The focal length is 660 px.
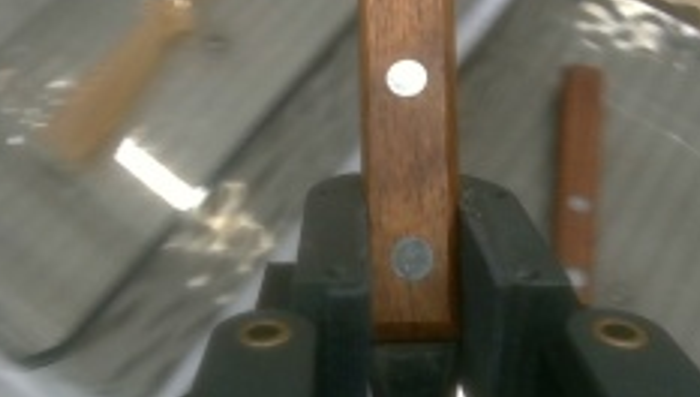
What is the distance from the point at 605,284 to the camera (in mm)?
231

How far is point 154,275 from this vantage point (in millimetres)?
228

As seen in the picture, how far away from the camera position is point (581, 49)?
0.900 ft

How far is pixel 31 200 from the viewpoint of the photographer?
0.24 meters

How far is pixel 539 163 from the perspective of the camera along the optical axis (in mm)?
251

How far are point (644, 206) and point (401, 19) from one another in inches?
7.72

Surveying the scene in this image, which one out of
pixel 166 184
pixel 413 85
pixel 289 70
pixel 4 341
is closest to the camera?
pixel 413 85

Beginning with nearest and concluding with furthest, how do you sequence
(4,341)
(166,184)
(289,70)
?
(4,341)
(166,184)
(289,70)

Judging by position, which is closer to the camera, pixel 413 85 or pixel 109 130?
pixel 413 85

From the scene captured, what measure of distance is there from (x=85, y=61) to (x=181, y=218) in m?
0.08

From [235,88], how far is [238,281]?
3.19 inches

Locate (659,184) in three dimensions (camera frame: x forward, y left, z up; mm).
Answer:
(249, -118, 5)

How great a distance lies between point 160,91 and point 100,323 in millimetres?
94

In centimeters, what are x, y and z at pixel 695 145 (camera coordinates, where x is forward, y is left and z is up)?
(25.6, -13.6, 2.1)

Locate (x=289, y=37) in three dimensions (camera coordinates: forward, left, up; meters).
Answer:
(0.273, 0.025, 0.068)

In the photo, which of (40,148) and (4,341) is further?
(40,148)

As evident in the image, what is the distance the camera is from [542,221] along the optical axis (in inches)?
9.45

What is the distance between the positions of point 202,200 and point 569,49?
0.16m

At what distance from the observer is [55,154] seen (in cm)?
24.6

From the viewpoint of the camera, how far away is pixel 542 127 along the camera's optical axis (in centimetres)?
25.8

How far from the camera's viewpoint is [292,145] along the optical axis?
0.827 ft

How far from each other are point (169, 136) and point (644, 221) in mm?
182

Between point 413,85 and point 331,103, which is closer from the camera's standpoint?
point 413,85
